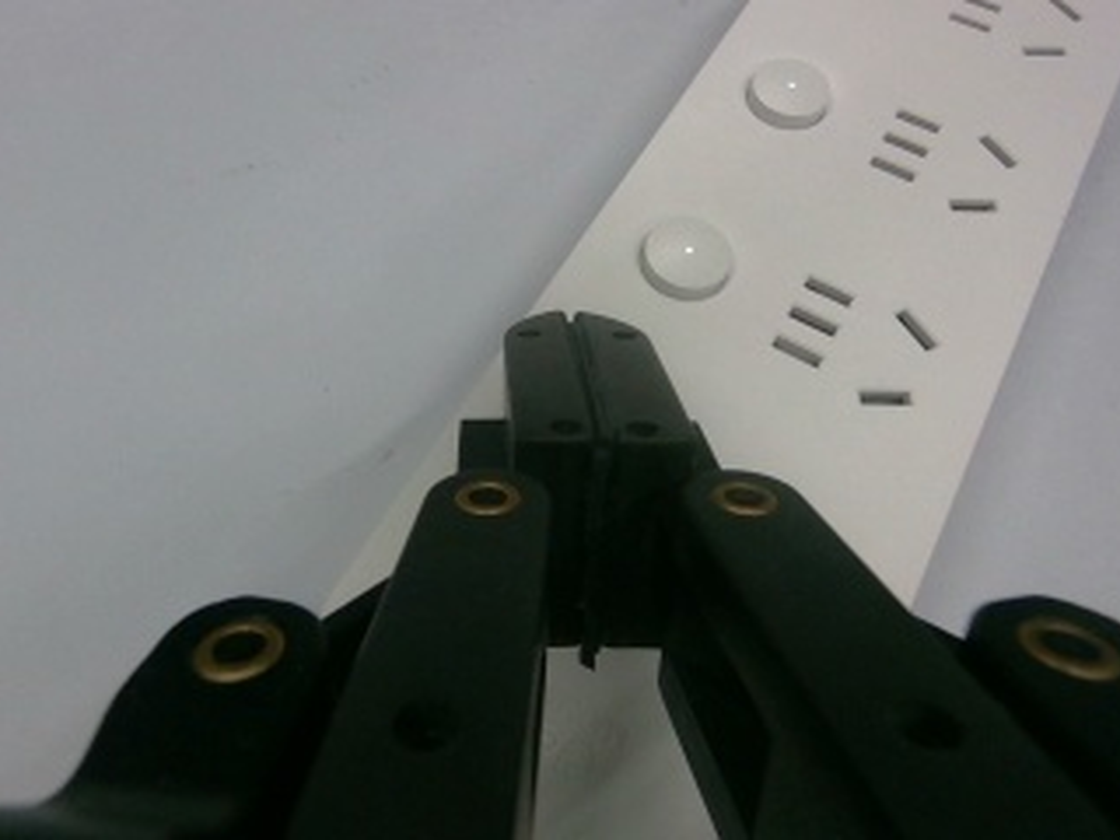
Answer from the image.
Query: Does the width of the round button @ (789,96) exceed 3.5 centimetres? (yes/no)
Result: no
